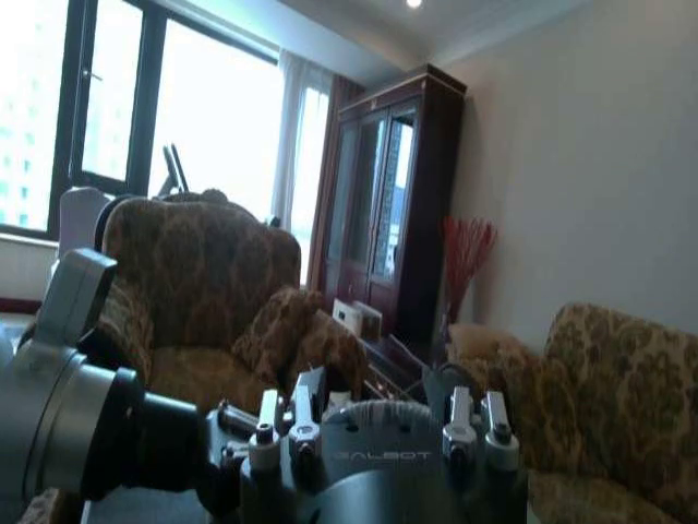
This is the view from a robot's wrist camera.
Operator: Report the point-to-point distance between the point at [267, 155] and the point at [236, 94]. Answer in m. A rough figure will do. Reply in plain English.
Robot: I get 0.6 metres.
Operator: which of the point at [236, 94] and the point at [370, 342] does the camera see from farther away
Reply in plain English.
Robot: My answer is the point at [236, 94].
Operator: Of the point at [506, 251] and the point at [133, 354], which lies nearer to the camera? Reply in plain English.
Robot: the point at [133, 354]
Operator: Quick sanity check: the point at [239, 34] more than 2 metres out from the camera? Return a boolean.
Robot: True
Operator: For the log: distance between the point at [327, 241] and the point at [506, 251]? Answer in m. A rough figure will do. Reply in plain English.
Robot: Approximately 2.3 metres.
